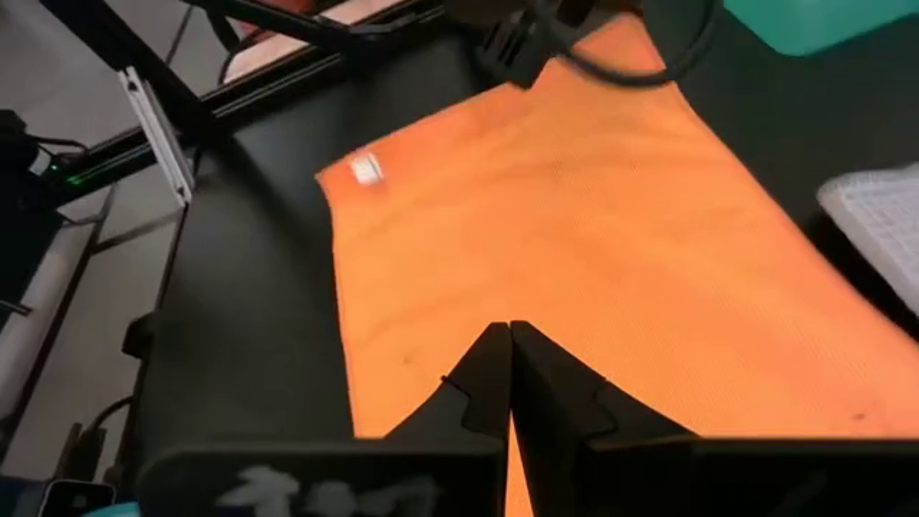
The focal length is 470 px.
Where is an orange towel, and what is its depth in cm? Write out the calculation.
Location: (566, 213)
Opposite edges: (335, 249), (813, 249)
Apparent size = 813 - 335 = 478 px
Physical size ≈ 32.3 cm
Distance from the camera = focal length · physical size / apparent size = 470 · 32.3 / 478 = 31.8 cm
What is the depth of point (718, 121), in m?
0.32
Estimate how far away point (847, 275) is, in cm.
24.2
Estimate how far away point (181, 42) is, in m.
3.00
